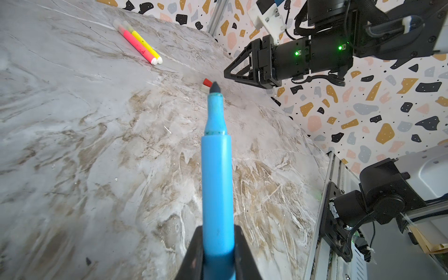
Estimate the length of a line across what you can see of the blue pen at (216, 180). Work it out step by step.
Physical span ≈ 1.3 cm
Edge pixels: (202, 181), (232, 180)
Apparent span = √((232 − 202)² + (181 − 180)²) = 30 px
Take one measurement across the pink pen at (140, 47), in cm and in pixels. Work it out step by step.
Physical span ≈ 13.9 cm
Edge pixels: (113, 21), (156, 63)
Apparent span = √((156 − 113)² + (63 − 21)²) = 60 px
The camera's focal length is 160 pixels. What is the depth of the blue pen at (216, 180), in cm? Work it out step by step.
Distance = focal length × physical span ÷ apparent span = 160 × 1.3 ÷ 30 = 6.9 cm
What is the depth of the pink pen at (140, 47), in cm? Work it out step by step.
Distance = focal length × physical span ÷ apparent span = 160 × 13.9 ÷ 60 = 37.1 cm
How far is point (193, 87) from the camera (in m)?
0.391
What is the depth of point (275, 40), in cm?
29.8
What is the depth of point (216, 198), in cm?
6.7
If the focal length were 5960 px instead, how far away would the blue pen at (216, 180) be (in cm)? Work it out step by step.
Distance = focal length × physical span ÷ apparent span = 5960 × 1.3 ÷ 30 = 258.3 cm
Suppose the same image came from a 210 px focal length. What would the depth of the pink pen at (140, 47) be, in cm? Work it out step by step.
Distance = focal length × physical span ÷ apparent span = 210 × 13.9 ÷ 60 = 48.6 cm
